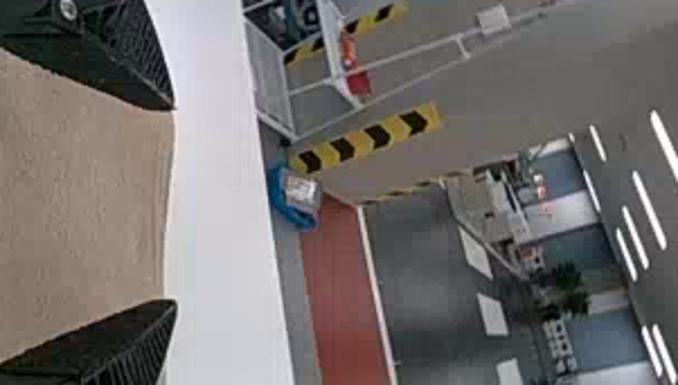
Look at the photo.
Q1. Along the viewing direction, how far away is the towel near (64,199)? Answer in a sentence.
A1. The distance from the camera to the towel near (64,199) is 13.2 inches.

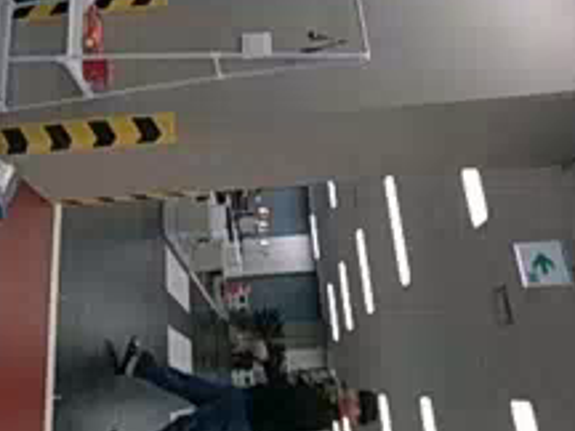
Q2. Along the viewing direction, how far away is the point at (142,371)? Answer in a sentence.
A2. The distance from the camera to the point at (142,371) is 195.3 inches.

